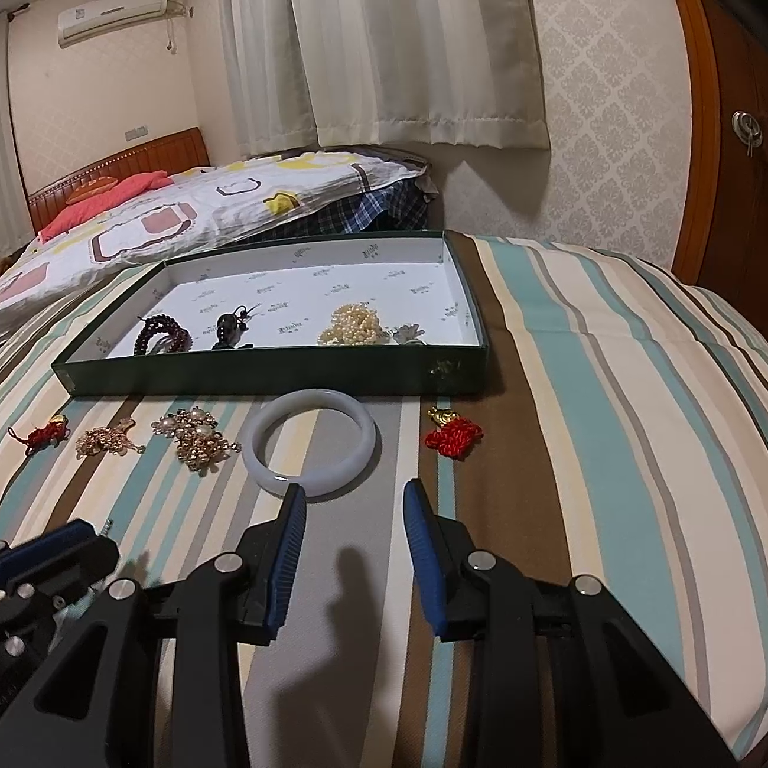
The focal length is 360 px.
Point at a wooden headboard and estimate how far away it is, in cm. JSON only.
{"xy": [174, 153], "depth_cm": 196.0}
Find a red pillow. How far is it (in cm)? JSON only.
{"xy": [134, 185], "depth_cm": 159.8}
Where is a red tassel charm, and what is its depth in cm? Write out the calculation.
Position in the image: (456, 433)
Edge pixels: (439, 452), (459, 416)
Span in pixels = √((459 - 439)² + (452 - 416)²) = 41 px
Physical span ≈ 2.1 cm
Depth = focal length · physical span / span in pixels = 360 · 2.1 / 41 = 18.4 cm
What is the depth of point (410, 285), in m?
0.32
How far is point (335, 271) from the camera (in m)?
0.35
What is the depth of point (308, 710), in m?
0.09
